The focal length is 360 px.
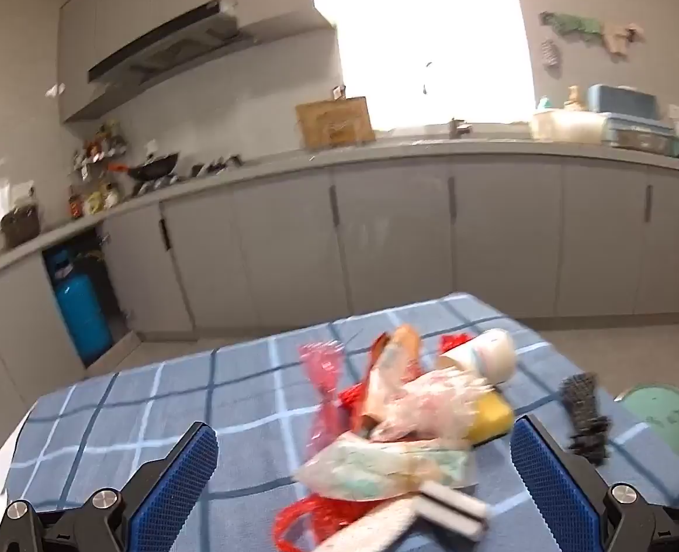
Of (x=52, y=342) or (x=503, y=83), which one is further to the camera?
(x=503, y=83)

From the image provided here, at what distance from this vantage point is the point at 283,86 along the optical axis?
173.1cm

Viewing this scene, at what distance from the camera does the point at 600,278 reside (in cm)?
117.9

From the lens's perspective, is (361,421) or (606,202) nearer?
(361,421)

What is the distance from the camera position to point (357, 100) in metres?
1.56

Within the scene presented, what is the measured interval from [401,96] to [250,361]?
1.56 meters

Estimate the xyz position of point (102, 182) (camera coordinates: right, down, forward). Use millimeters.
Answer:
(-1601, -682, 2008)

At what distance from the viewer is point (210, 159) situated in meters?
1.95

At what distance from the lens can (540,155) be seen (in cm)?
109.1

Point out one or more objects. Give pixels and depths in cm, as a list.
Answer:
- blue checked cloth (177, 403): 46.3 cm

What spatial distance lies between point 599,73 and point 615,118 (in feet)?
1.56

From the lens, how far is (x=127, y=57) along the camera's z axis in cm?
138.8

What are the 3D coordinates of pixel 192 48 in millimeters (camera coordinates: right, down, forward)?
(-833, -1305, 1618)

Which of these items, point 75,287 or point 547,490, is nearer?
point 547,490

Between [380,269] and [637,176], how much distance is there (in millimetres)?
1117

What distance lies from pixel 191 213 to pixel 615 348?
187.1 cm

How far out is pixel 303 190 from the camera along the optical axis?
134.0cm

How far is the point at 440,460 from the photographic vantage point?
262mm
